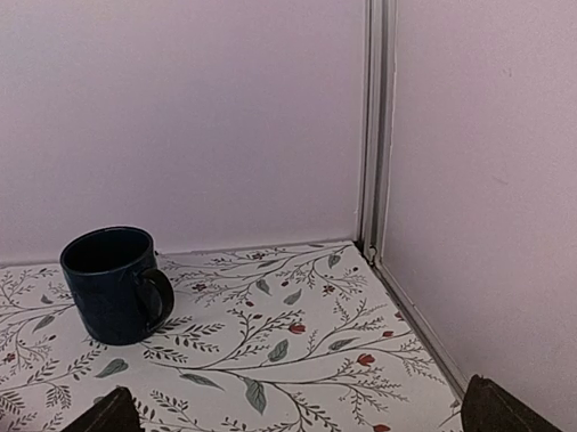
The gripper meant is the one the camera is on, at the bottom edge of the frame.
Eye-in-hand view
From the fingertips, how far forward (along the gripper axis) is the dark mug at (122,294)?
About 180 millimetres.

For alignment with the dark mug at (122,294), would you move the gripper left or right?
Left.

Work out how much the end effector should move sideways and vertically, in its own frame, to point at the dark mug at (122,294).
Left 148 millimetres, then down 103 millimetres.

